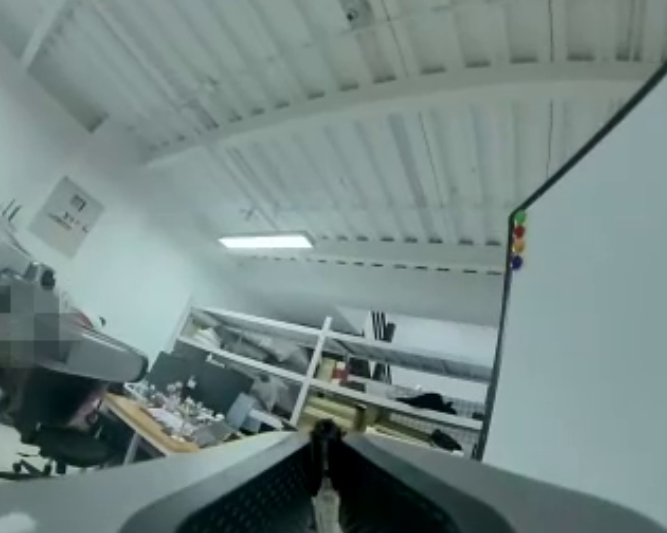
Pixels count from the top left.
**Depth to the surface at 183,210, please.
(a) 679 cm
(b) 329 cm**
(b) 329 cm

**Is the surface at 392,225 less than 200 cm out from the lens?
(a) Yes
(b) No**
(b) No

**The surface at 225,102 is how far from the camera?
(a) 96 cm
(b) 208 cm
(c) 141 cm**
(b) 208 cm

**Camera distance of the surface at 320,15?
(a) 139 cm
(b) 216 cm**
(a) 139 cm

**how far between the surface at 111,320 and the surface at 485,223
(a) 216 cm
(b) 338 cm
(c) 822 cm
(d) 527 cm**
(b) 338 cm

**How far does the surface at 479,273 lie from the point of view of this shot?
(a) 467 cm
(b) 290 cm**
(b) 290 cm

